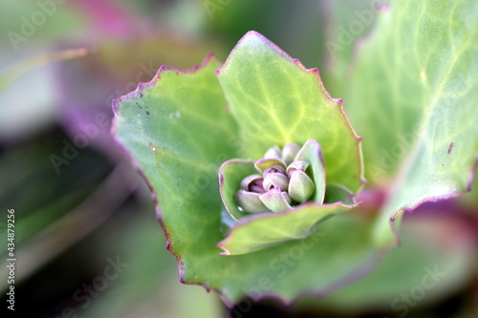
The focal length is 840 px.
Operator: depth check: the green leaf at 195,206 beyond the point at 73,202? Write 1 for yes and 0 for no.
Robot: 0
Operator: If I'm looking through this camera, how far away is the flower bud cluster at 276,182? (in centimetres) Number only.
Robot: 15.6
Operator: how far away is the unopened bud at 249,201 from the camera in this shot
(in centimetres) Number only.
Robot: 15.8
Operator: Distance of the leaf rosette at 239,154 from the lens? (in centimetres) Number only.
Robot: 17.7
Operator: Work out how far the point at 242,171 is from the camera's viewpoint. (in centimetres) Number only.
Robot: 16.5
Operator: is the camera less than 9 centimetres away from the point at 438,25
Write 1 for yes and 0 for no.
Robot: 0
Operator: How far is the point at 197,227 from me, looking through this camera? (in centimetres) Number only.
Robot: 16.4
